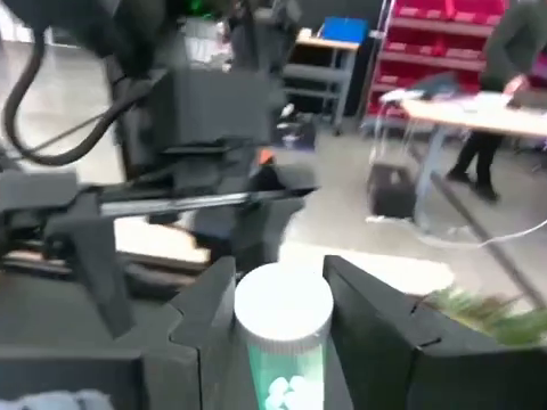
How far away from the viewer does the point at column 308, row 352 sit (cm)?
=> 9.4 cm, roughly.
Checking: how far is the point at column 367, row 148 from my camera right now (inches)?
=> 156.6 in, roughly.
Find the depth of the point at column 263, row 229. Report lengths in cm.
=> It's 21.5 cm away.
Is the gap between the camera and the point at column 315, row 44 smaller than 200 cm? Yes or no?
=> No
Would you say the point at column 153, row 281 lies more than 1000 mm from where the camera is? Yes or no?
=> No
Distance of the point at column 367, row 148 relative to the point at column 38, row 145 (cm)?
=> Around 313.2 cm, point to point.
